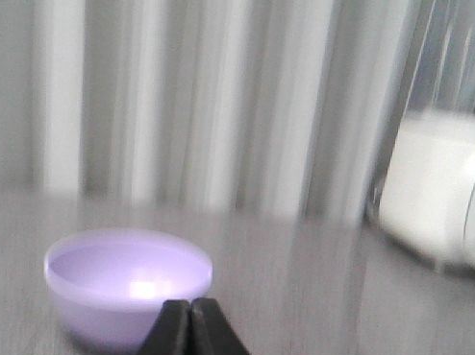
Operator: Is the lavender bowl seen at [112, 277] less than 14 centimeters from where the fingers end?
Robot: Nope.
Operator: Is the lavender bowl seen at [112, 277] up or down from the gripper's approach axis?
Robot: Down.
